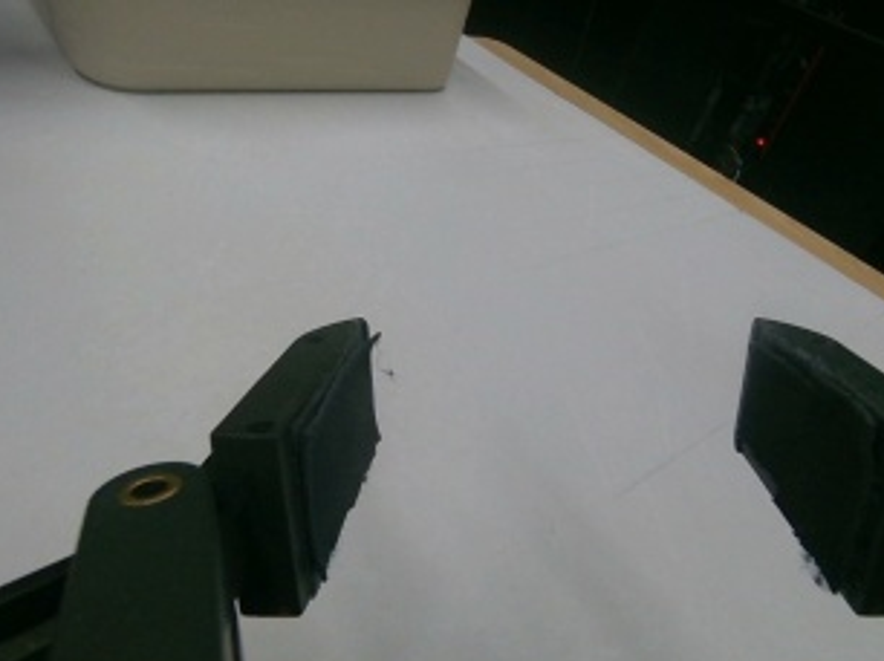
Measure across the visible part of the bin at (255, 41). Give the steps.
Real size ≈ 24.2 cm
Edge pixels: (59, 46), (457, 46)
Size in pixels = 457 - 59 = 398 px
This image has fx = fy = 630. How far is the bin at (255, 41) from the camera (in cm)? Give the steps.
Depth = focal length × real size / size in pixels = 630 × 24.2 / 398 = 38.3 cm
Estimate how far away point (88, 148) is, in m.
0.296
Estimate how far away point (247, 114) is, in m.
0.366
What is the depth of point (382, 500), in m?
0.192
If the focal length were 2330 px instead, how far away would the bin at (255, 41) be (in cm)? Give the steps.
Depth = focal length × real size / size in pixels = 2330 × 24.2 / 398 = 141.7 cm
